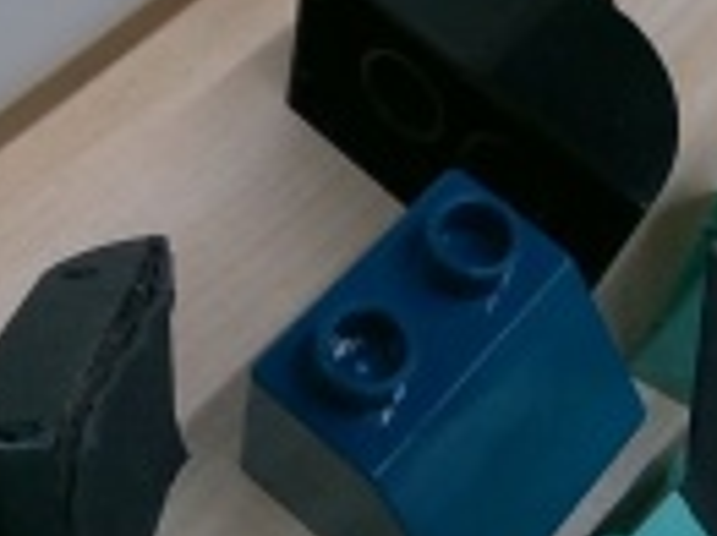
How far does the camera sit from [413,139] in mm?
141

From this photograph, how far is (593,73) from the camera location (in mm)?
128

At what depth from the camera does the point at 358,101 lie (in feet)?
0.475

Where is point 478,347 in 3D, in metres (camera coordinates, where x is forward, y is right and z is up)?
(0.115, 0.012, -0.008)

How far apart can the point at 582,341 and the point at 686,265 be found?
3.0cm

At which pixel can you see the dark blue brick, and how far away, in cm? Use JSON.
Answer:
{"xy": [446, 391], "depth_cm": 11.2}

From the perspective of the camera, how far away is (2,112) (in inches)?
6.02

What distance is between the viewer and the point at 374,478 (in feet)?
0.353

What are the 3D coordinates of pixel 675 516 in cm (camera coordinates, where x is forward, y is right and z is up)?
(12.3, 3.3, -2.6)

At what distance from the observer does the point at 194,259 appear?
147 mm

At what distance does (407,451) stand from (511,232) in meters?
0.024

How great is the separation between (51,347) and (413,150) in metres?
0.070

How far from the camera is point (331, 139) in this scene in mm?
155

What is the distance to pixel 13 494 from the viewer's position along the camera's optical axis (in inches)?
2.73
